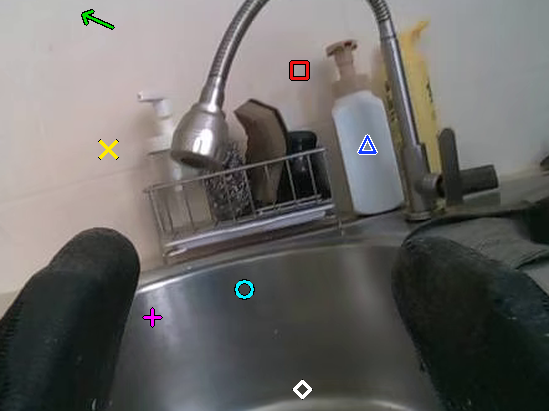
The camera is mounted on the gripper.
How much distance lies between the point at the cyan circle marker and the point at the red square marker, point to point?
About 27.2 centimeters, straight-line.

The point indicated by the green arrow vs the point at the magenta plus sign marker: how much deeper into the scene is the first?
Depth difference is 10.7 centimeters.

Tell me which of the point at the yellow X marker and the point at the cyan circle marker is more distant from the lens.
The point at the yellow X marker sits farther back.

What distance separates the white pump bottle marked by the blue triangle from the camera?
55.8 centimeters or so.

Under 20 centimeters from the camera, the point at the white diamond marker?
No

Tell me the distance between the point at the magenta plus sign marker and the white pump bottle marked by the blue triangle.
Straight line: 29.0 centimeters.

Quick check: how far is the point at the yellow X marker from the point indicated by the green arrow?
~16.8 centimeters

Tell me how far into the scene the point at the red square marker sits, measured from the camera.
60.7 centimeters, roughly.

